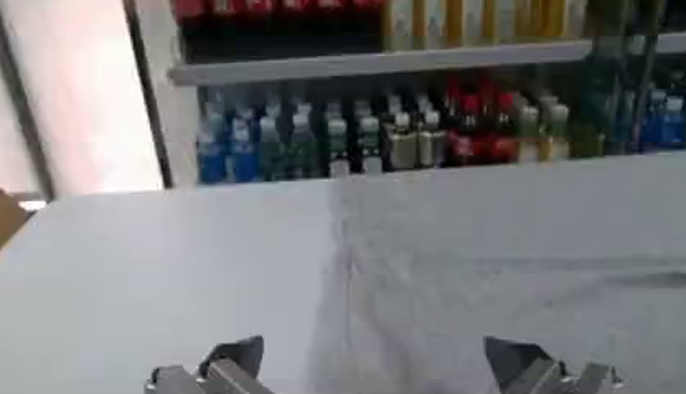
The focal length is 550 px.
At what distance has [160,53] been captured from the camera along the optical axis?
1128 millimetres

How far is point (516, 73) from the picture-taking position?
4.501ft

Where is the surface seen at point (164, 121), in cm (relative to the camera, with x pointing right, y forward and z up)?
(-36.5, 111.5, 15.4)

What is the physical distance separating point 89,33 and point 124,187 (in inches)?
20.82

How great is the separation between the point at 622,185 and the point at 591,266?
124 mm

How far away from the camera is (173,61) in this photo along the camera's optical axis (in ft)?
3.797

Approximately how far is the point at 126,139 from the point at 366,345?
5.819ft

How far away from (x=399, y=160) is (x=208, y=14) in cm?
51.4

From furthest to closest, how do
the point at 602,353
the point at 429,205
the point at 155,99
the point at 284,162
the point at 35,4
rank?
the point at 35,4, the point at 284,162, the point at 155,99, the point at 429,205, the point at 602,353

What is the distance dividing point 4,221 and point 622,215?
1.910 meters

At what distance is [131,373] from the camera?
26.9cm

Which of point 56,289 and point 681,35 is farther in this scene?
point 681,35

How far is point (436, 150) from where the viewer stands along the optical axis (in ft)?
4.076

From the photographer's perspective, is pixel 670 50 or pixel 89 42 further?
pixel 89 42

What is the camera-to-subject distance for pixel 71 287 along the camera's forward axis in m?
0.338

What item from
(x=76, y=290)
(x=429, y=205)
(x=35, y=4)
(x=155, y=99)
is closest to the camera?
(x=76, y=290)

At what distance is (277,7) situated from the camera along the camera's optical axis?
1116 millimetres

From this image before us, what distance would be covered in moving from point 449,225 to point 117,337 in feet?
0.732

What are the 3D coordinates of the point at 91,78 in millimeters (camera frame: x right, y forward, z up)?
(-813, 1765, 382)

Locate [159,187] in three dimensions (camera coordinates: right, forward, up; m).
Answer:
(-0.657, 1.945, 0.034)

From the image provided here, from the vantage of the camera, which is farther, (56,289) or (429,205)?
(429,205)

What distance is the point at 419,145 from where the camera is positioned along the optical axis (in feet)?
4.056

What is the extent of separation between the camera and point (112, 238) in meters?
0.390
